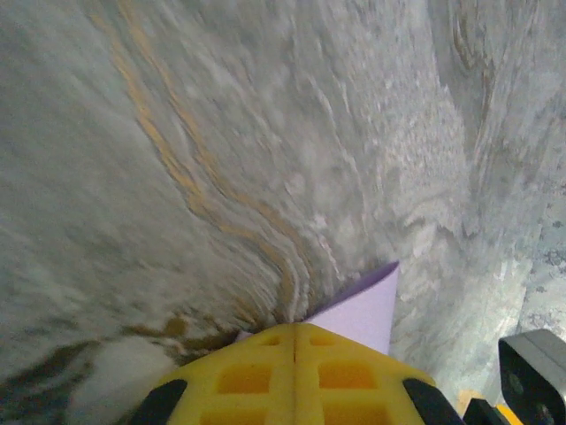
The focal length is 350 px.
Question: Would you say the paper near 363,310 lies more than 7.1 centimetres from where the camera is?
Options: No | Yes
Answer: Yes

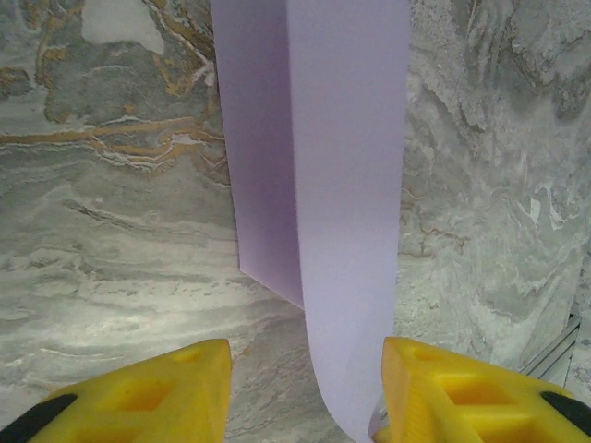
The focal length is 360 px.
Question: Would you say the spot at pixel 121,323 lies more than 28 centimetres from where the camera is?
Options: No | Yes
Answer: No

